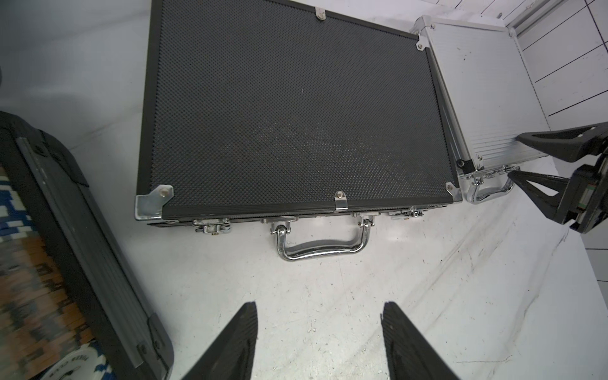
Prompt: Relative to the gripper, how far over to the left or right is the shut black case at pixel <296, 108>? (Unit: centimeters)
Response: left 1.1 centimeters

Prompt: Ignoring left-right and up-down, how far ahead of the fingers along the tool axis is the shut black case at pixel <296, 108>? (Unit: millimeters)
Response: 139 millimeters

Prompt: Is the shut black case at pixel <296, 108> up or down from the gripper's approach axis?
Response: up

